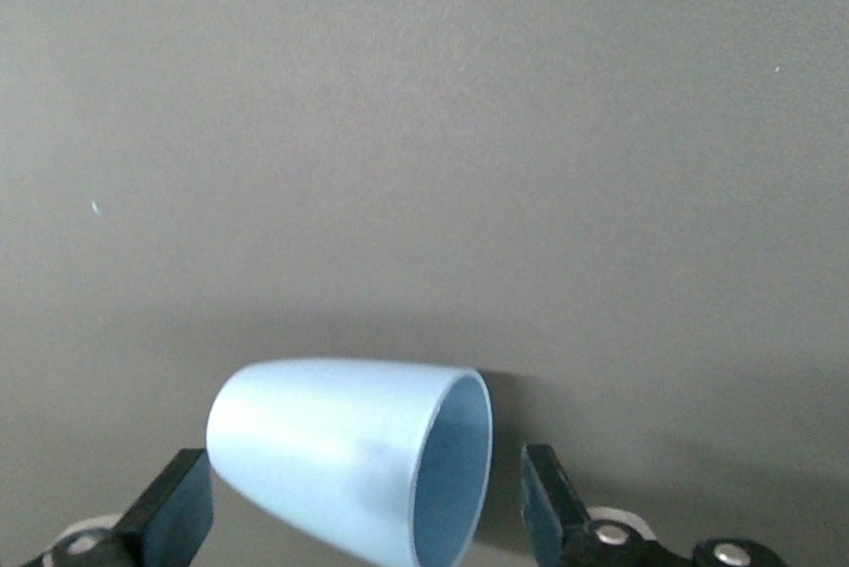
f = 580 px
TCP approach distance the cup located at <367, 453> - 3.4 cm
